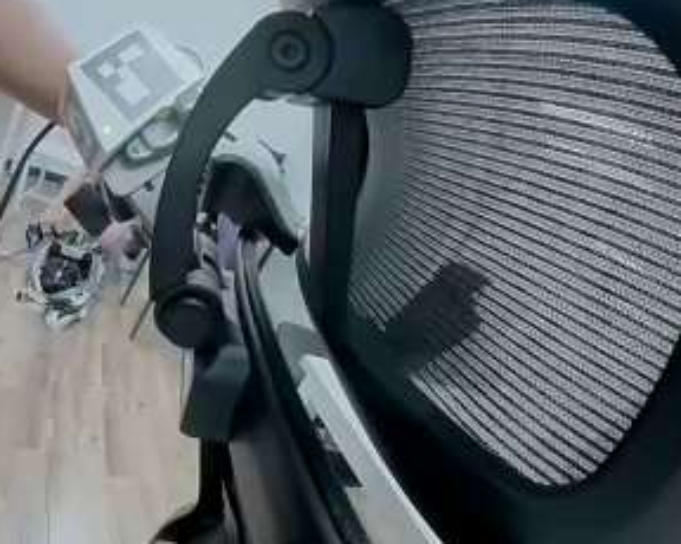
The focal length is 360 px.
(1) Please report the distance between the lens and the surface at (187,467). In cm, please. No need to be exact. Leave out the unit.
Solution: 102
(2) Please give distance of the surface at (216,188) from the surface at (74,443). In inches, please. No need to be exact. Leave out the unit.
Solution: 42
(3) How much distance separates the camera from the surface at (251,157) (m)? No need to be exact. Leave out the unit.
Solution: 0.29
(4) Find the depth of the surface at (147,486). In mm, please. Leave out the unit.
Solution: 878
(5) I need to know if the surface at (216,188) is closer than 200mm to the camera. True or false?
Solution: false
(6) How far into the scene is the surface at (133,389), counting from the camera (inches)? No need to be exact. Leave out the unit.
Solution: 47
